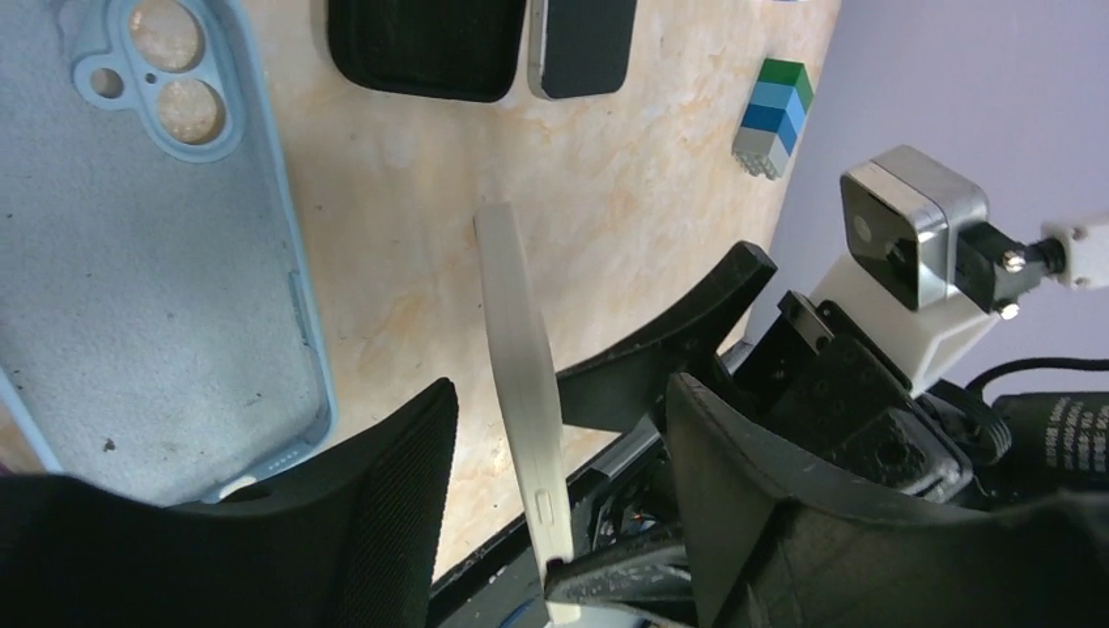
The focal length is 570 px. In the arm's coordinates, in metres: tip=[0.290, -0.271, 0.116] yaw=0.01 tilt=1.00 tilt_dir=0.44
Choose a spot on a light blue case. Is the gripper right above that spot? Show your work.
Light blue case: at (168, 393)
Going straight down, the gripper lands at: (333, 287)
Gap right in the picture ≈ -0.059 m
Gap up in the picture ≈ -0.010 m
Picture right, in the arm's axes = (cos(yaw), sin(yaw)) = (cos(0.01), sin(0.01)) = (1.000, 0.010)
Picture up, in the arm's axes = (-sin(yaw), cos(yaw)) = (-0.010, 1.000)
Move = gap right · picture right + gap up · picture up = -0.059 · (1.000, 0.010) + (-0.010) · (-0.010, 1.000) = (-0.059, -0.011) m
New position = tip + move = (0.290, -0.271) + (-0.059, -0.011) = (0.231, -0.282) m
Length of the move = √((-0.059)² + (-0.011)²) = 0.060 m
Lined up (within 0.02 m)? 0.060 ≥ 0.02, so no
